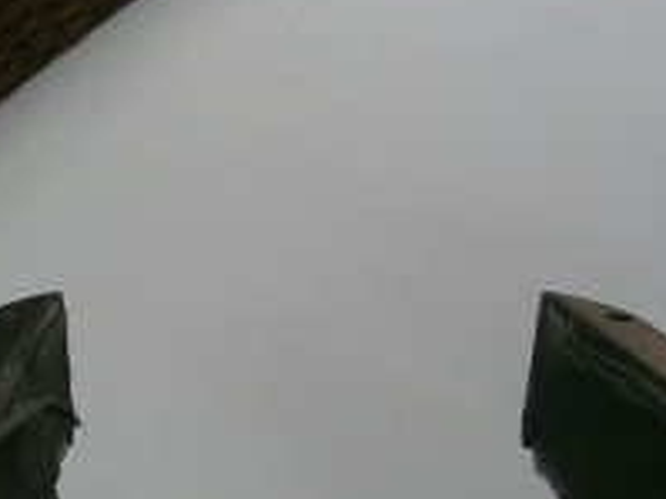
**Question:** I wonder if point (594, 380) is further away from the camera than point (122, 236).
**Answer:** nope

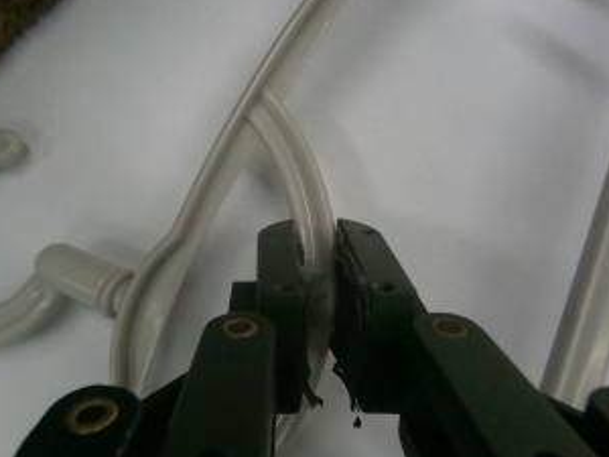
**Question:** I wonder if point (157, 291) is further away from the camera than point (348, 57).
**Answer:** nope

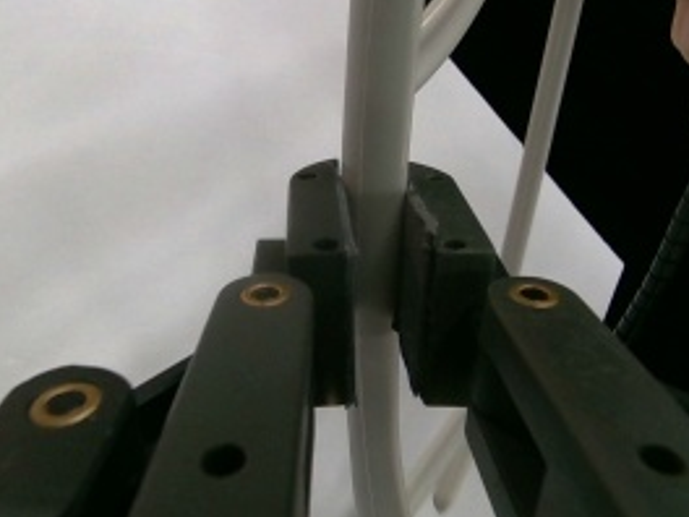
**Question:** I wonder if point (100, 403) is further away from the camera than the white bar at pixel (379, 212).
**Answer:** nope

